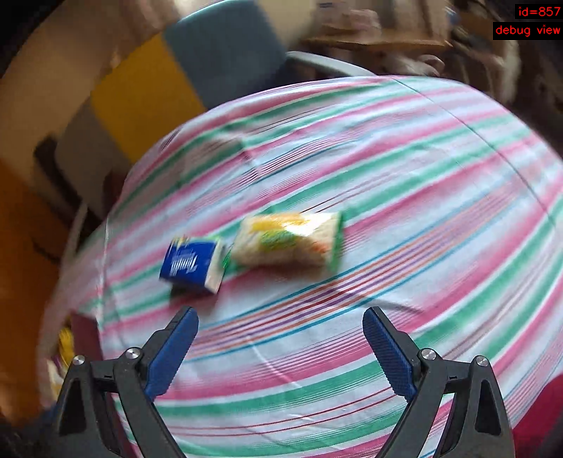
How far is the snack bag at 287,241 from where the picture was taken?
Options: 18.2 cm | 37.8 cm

18.2 cm

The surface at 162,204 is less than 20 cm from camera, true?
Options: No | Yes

No

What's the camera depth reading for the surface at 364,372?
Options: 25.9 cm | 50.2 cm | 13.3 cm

13.3 cm

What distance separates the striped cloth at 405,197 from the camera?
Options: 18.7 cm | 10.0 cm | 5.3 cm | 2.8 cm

18.7 cm

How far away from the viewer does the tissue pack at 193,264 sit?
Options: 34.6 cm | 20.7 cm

20.7 cm

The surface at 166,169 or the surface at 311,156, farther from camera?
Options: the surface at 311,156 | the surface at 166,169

the surface at 166,169

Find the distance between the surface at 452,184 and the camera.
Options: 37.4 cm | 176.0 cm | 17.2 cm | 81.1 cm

17.2 cm

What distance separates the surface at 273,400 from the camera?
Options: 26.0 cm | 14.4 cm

14.4 cm

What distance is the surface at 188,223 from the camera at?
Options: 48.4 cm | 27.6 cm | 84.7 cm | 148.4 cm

27.6 cm

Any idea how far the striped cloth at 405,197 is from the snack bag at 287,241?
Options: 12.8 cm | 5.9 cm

12.8 cm

